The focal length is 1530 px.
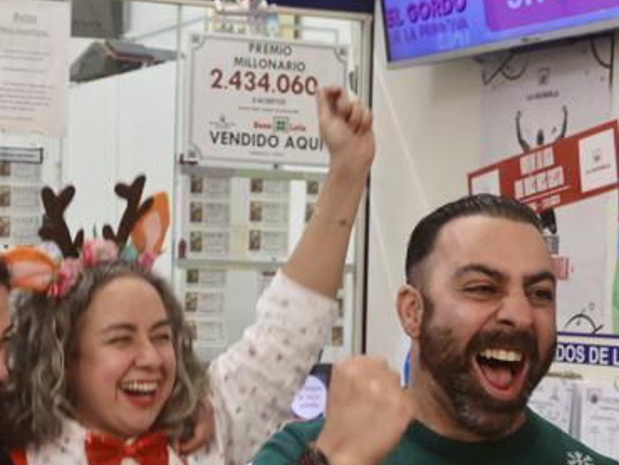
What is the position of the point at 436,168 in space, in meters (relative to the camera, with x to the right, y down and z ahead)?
(0.37, -0.19, 4.69)

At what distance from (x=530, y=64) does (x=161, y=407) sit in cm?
210

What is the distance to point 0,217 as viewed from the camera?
14.5 feet

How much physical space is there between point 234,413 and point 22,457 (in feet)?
1.53

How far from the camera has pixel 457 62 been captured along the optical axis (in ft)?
15.1

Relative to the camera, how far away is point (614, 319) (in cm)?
401

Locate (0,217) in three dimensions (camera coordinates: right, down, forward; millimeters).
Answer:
(-901, -46, 4419)

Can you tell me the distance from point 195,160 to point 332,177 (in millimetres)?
2138

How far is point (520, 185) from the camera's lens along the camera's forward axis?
14.2 ft

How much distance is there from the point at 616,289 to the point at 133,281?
180 cm

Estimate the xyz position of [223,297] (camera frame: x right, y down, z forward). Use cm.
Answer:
(-26, 20, 470)

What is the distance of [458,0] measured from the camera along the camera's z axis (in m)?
4.30

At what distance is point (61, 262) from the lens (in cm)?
263

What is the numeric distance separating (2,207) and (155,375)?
2.08 metres

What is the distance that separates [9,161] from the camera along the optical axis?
442 centimetres

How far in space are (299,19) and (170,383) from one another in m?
2.52

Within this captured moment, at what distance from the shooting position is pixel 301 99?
15.8ft

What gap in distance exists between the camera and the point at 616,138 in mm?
4039
